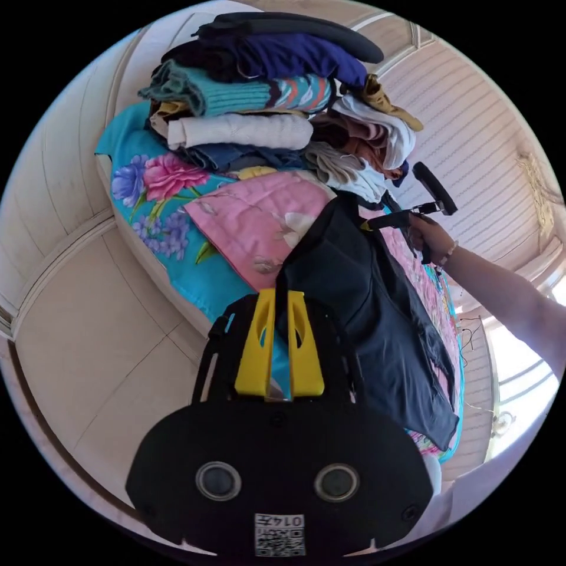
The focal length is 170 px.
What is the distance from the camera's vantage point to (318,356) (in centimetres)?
7.3

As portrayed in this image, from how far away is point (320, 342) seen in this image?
0.079 m

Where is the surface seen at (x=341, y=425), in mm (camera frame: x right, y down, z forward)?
(19, 46, 43)

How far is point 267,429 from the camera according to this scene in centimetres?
4.2

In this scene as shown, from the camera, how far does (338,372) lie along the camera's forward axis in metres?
0.065

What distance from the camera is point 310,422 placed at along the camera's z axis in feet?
0.146

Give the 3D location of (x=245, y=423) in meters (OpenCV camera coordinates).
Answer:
(-0.013, 0.045, 0.044)

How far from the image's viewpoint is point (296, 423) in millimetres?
44

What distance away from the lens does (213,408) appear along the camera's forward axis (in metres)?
0.047

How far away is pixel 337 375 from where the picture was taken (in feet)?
0.210

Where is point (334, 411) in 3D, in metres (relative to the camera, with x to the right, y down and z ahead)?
(0.017, 0.043, 0.047)

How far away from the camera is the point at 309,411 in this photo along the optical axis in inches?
1.89
